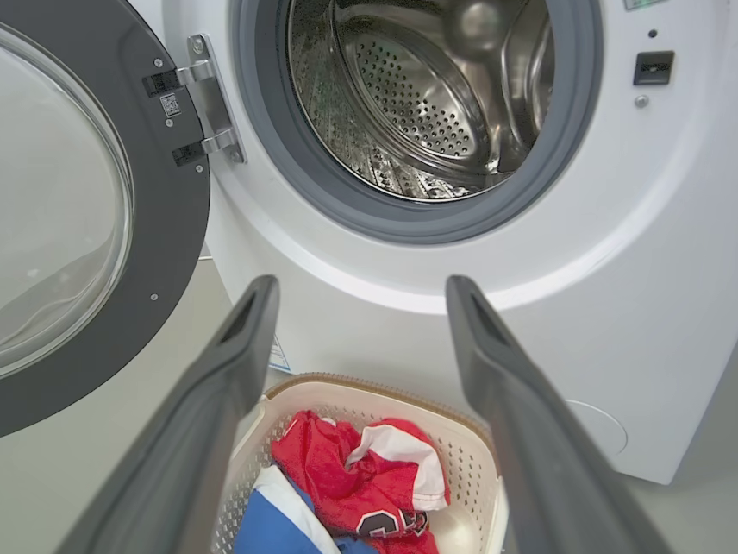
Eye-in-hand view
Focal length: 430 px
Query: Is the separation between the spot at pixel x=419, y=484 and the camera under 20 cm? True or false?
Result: false
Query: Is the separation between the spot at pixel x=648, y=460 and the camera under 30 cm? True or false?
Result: false
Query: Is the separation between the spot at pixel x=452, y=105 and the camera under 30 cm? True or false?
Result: false
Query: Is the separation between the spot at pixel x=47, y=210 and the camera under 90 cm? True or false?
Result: true
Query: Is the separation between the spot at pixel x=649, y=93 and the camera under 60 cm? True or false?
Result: true
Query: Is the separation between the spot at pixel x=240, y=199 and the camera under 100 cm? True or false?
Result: true
